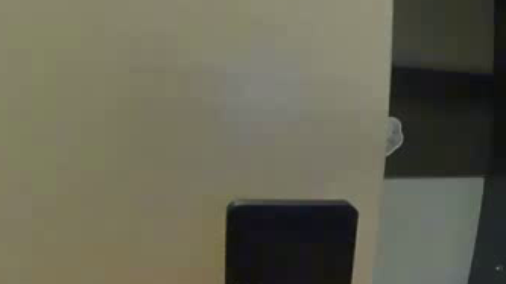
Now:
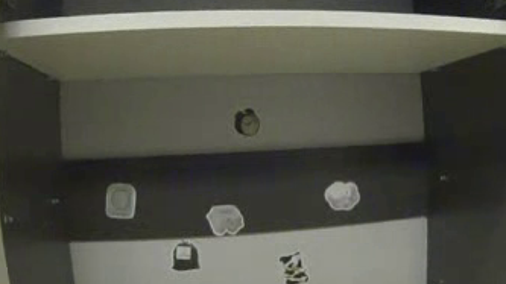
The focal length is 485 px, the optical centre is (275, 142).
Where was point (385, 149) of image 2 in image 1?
[440, 79]
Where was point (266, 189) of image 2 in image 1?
hidden
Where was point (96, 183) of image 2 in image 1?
hidden
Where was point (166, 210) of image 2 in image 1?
hidden
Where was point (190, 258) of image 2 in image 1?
hidden
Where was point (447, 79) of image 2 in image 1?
out of view
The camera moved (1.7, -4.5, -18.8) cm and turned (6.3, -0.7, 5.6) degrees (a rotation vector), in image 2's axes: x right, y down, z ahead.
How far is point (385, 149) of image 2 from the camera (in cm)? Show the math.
Same point in image 1: (440, 79)
Lens distortion: too large to triangulate
Estimated depth ≈ 63.5 cm
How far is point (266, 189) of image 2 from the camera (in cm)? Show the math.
Same point in image 1: hidden, so can't triangulate
Estimated depth ≈ 60.5 cm
